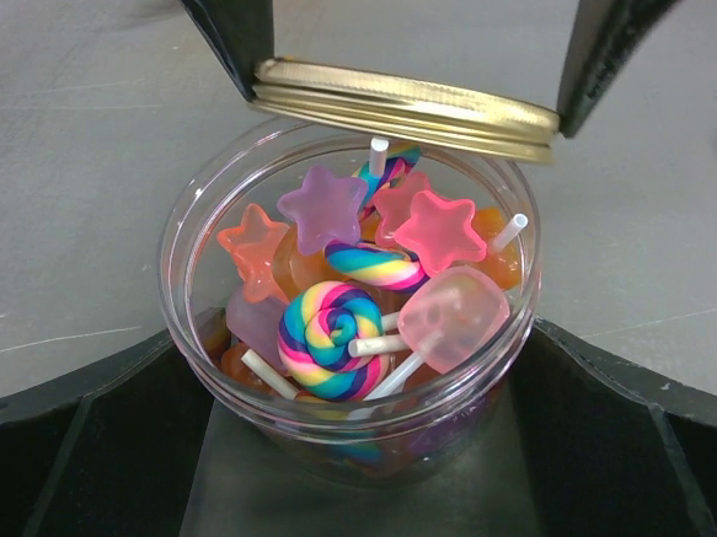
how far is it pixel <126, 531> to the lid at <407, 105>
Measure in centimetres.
10.5
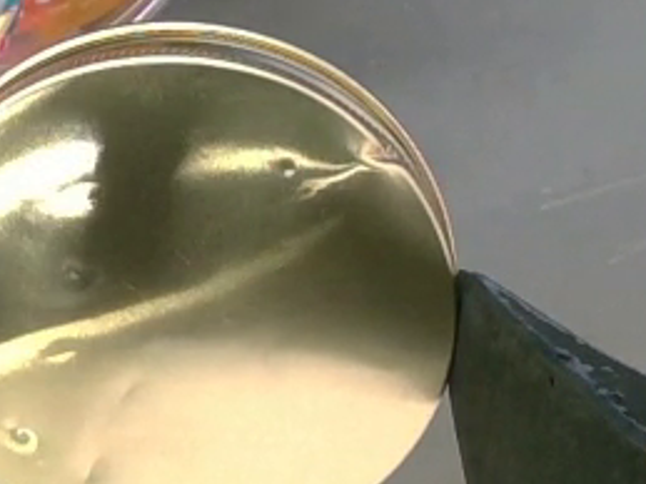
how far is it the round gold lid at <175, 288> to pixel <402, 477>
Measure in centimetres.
17.2
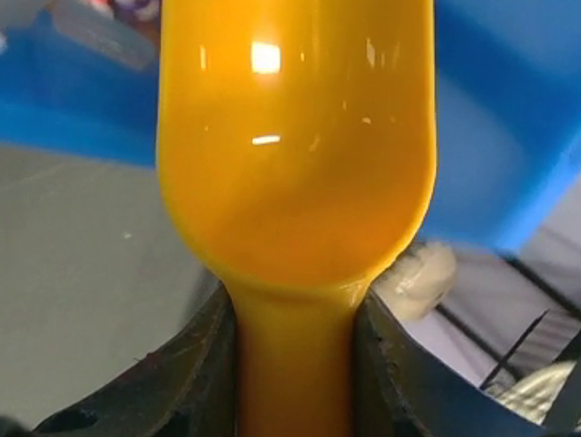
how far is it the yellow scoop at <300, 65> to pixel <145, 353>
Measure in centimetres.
6.2
